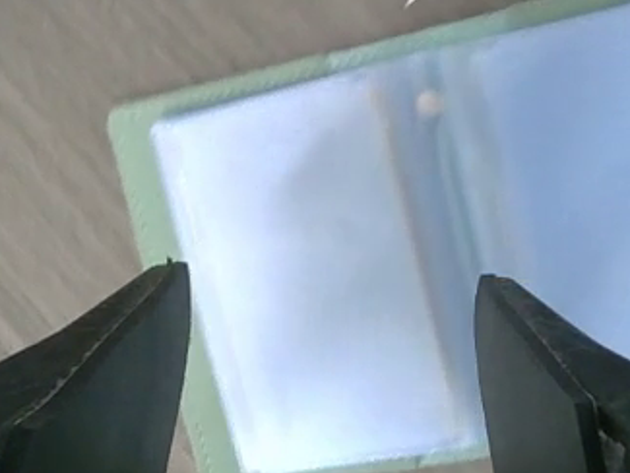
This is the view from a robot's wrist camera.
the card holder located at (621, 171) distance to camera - 183 millimeters
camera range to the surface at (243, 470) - 220 millimeters
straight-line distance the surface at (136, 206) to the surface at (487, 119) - 91 millimeters
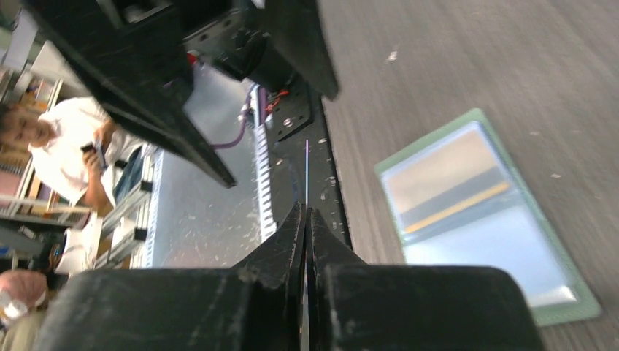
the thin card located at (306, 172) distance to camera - 381 millimeters
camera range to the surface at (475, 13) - 284 millimeters
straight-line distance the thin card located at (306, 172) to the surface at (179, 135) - 233 millimeters
